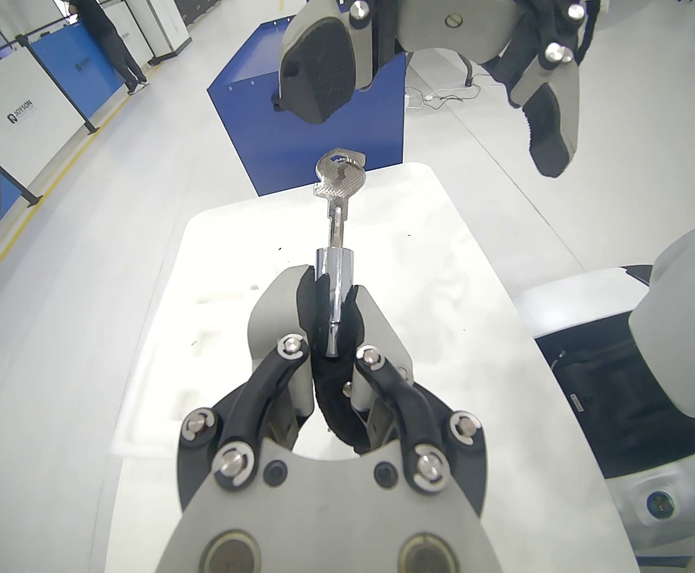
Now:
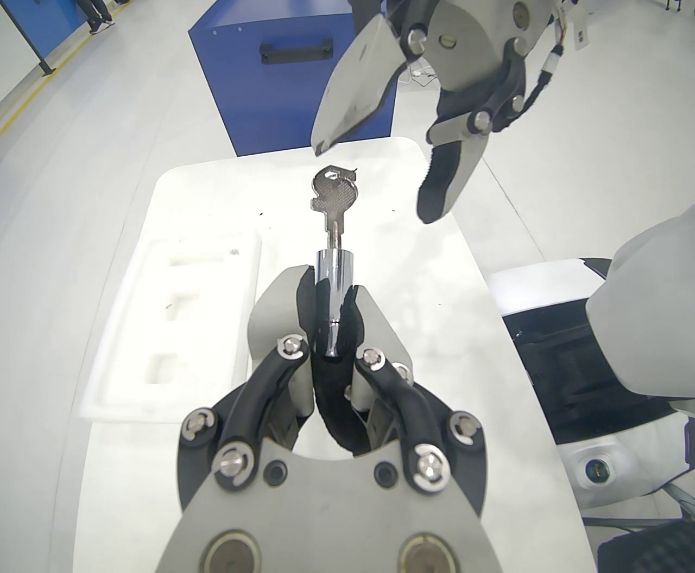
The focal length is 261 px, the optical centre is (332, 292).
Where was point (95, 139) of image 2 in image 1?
[135, 189]
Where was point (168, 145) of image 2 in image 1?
[200, 189]
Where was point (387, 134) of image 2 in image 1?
[400, 161]
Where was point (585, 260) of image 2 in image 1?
[627, 269]
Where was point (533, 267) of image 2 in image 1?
[569, 280]
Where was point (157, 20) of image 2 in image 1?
[186, 78]
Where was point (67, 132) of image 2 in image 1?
[110, 184]
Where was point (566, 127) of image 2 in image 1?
[589, 132]
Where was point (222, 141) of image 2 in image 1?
[247, 181]
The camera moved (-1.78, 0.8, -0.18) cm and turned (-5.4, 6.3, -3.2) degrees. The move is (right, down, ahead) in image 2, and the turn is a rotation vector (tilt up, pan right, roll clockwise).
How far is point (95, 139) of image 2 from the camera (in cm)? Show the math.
Same point in image 1: (135, 189)
Lens distortion: too large to triangulate
Estimated depth ≈ 178.2 cm
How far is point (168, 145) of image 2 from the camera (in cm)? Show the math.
Same point in image 1: (200, 189)
Lens distortion: small
With the camera's turn undone = (200, 189) rotated by (5.4, -6.3, 3.2) degrees = (162, 142)
Parallax in x = 162 − 168 = -6 px, too small to triangulate
Estimated depth ≈ 167.3 cm
